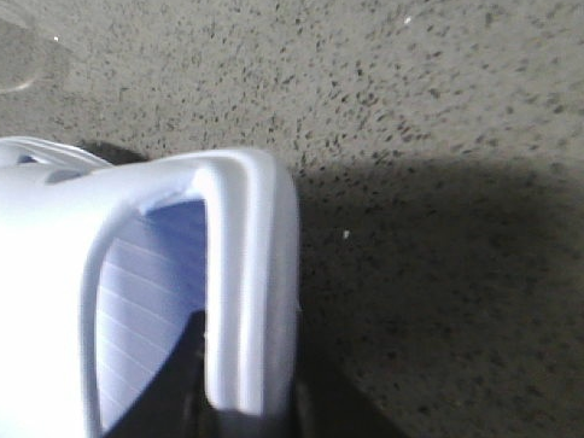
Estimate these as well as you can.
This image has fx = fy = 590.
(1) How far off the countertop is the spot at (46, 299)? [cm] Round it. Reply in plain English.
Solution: Its height is 9 centimeters.
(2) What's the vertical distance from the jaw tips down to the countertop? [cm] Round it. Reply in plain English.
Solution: I'd estimate 8 centimeters.
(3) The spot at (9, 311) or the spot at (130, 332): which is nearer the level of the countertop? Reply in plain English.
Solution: It's the spot at (130, 332).
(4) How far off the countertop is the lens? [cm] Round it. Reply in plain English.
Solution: It's 16 centimeters up.
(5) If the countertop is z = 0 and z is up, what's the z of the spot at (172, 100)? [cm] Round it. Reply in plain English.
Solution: Its height is 0 centimeters.
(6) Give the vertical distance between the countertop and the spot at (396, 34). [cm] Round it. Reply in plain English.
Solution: Its height is 0 centimeters.
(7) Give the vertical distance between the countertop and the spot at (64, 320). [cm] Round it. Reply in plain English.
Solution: Its height is 9 centimeters.
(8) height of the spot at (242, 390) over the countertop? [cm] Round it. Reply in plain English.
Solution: Its height is 10 centimeters.
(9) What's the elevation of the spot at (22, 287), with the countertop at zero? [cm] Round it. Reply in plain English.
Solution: It's 9 centimeters up.
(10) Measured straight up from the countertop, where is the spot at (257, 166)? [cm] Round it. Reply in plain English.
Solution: It's 9 centimeters up.
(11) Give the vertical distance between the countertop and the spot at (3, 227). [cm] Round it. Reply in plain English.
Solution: Its height is 9 centimeters.
